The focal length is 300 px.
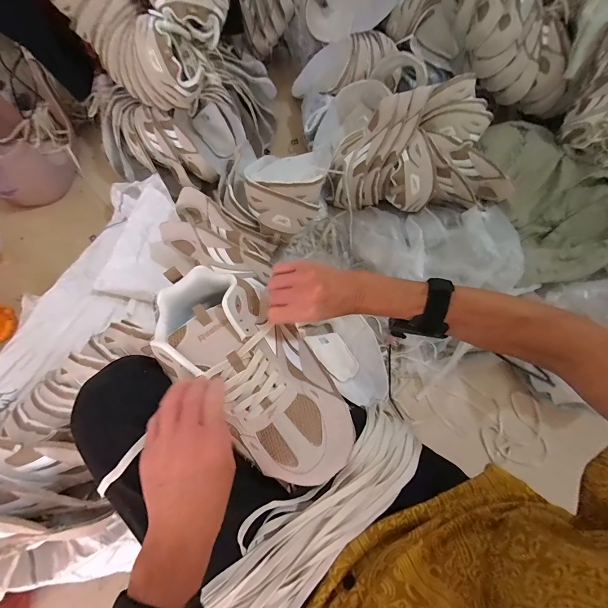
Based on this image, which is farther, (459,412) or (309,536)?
(459,412)

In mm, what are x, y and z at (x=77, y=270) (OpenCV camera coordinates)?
(-510, -74, 685)

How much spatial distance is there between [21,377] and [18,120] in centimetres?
71.0

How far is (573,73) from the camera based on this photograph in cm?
72.9

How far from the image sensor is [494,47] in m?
0.79

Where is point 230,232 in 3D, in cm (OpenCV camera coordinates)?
(-15.1, -14.6, 62.1)

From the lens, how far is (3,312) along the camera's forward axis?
0.70m

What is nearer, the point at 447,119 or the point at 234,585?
the point at 234,585

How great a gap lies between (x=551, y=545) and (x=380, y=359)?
1.320 ft

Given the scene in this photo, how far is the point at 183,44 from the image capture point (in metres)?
0.62

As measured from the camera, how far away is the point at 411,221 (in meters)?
0.72

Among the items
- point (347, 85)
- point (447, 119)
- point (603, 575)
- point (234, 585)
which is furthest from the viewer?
point (347, 85)

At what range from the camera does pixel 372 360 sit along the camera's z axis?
61.8 cm

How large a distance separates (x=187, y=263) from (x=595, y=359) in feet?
2.28

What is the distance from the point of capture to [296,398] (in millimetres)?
319

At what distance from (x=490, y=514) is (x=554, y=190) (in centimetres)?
76.0

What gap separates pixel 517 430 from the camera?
68.7 centimetres

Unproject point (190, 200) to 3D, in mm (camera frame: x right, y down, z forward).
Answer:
(-249, -225, 666)

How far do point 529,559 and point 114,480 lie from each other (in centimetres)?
33.6

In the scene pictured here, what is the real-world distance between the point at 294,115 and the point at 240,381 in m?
0.92

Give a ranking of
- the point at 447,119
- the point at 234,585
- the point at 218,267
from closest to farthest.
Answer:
1. the point at 234,585
2. the point at 218,267
3. the point at 447,119

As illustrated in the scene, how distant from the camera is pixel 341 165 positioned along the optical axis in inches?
28.05

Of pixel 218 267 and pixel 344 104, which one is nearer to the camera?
pixel 218 267
